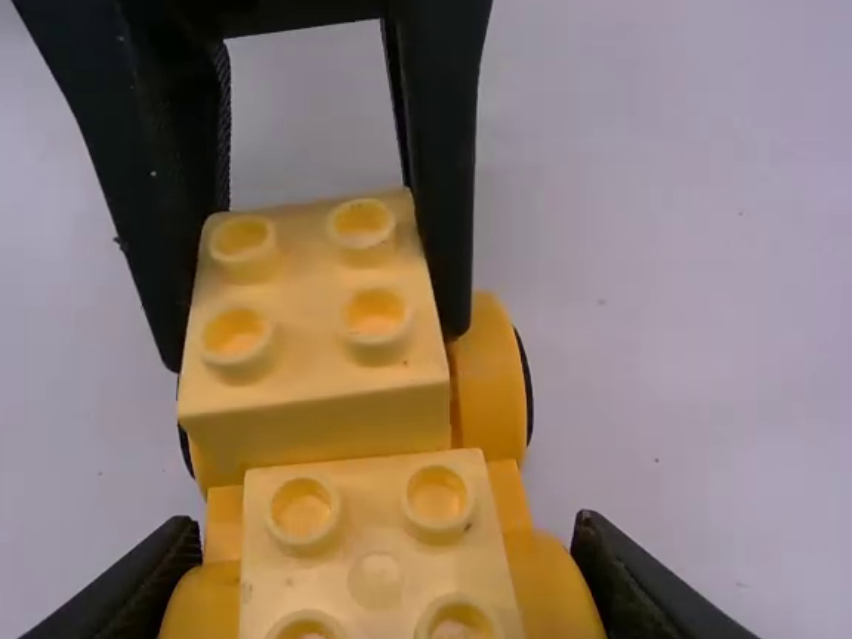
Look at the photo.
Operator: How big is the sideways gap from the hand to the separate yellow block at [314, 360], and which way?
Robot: left by 0.4 in
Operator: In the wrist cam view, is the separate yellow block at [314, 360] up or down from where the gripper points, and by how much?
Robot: up by 1.5 in
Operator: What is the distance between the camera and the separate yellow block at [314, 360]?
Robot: 3.0 in
